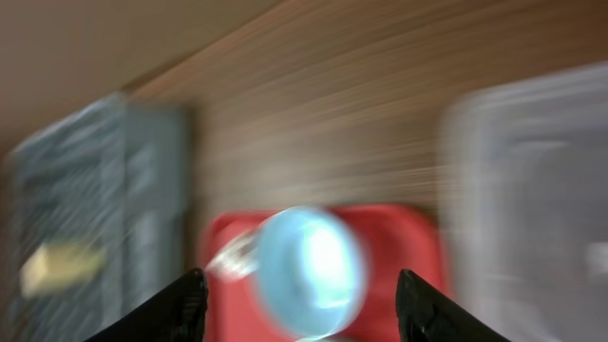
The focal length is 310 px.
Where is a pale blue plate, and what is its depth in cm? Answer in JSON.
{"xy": [311, 275], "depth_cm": 33.0}
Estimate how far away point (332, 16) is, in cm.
33.8
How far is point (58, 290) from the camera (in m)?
0.600
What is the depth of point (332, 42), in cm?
33.6
